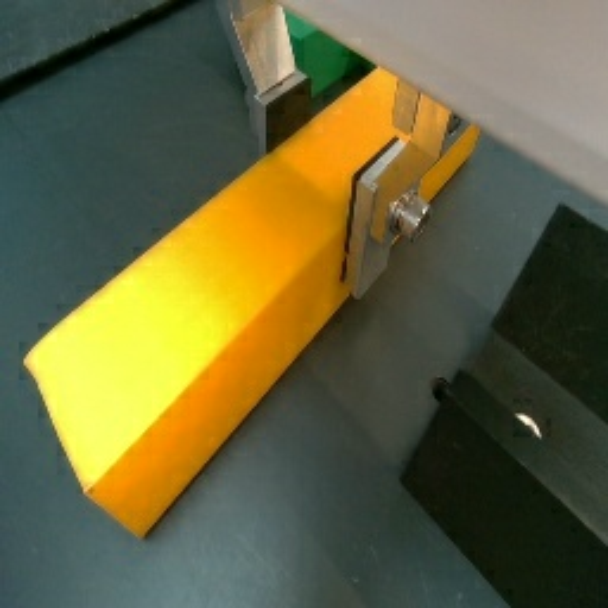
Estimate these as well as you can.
Checking: how far is the spot at pixel column 530, row 499 from the spot at pixel column 186, row 143? Use m. A rough figure will do. -> ~0.19 m.
Quick one: the spot at pixel column 34, row 385 nearer the lens than the spot at pixel column 457, row 243? -> Yes.
Quick one: depth of the spot at pixel column 523, row 283? Use m. A rough figure will do. -> ~0.13 m.
How far does the spot at pixel column 186, row 143 lie from the point of view of this shot? Use m. A rough figure will do. -> ~0.20 m.
distance camera the spot at pixel column 70, row 309
Use m. A rough figure will do. -> ~0.15 m.
Which is nearer to the camera, would you say: the spot at pixel column 497, row 271 or the spot at pixel column 530, row 499? -> The spot at pixel column 530, row 499.
